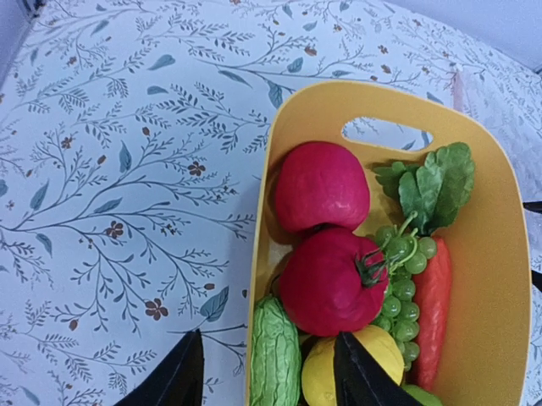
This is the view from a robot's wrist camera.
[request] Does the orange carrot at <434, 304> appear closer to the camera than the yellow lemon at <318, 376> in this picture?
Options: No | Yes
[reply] No
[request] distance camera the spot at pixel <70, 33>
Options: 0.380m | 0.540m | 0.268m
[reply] 0.268m
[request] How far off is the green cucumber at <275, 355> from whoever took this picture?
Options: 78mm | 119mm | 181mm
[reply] 181mm
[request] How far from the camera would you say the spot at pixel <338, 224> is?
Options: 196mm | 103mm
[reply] 196mm
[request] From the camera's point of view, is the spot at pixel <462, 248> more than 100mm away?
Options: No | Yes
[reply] Yes
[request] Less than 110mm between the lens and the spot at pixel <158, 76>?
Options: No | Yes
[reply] No
